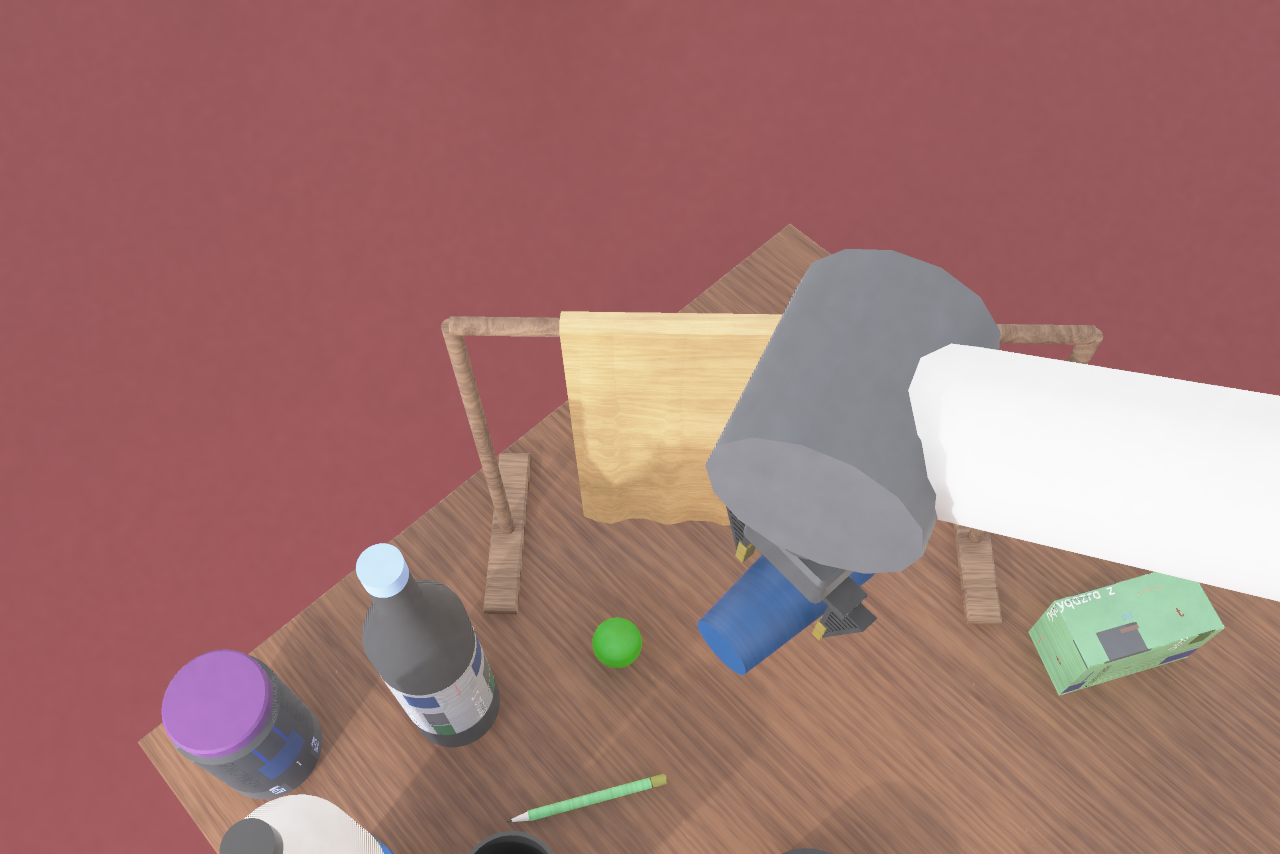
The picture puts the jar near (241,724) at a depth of 80.6 centimeters.
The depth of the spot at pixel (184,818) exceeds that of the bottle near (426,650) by 97.0 centimeters.
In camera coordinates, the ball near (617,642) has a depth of 94.0 centimeters.
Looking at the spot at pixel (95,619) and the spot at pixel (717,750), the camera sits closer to the spot at pixel (717,750).
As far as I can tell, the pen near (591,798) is 90.8 centimeters from the camera.
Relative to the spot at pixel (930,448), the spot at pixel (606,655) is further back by 47.5 centimeters.
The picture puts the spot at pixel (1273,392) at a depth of 209.2 centimeters.
